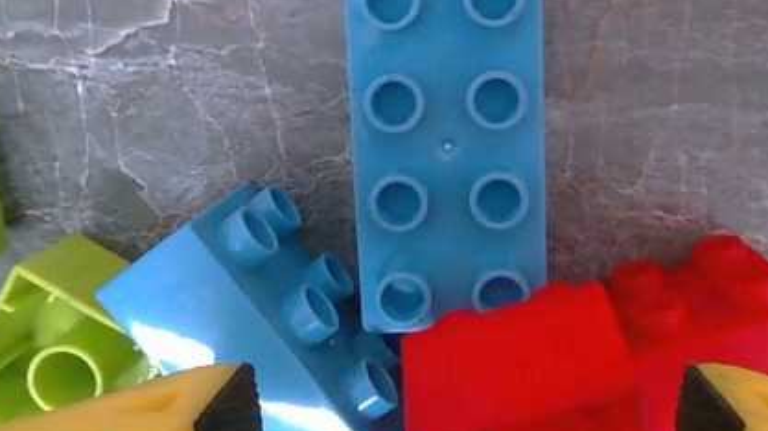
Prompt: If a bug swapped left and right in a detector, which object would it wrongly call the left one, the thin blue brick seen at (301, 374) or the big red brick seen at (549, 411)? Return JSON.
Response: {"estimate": "the big red brick"}

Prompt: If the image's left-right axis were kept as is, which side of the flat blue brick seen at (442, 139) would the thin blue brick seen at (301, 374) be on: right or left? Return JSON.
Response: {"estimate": "left"}

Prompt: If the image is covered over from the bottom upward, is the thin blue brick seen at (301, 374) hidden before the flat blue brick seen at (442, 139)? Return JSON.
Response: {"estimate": "yes"}

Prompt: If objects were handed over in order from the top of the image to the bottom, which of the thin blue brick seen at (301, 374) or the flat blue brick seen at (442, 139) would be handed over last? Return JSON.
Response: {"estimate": "the thin blue brick"}

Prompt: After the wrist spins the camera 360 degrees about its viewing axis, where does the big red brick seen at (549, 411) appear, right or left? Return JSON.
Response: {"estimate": "right"}

